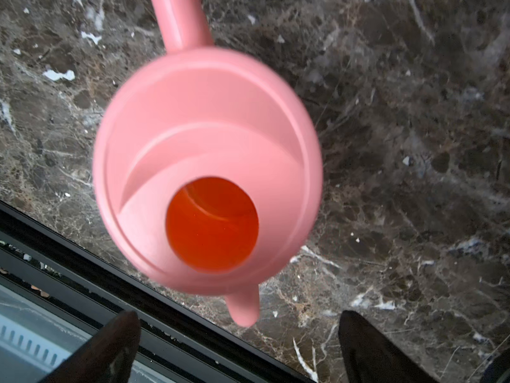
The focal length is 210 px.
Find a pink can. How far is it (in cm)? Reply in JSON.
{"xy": [207, 164], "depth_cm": 8.1}
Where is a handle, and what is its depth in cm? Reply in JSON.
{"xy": [182, 20], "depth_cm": 9.5}
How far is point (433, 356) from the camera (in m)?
0.222
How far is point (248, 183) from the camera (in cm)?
8.1
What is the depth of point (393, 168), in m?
0.193
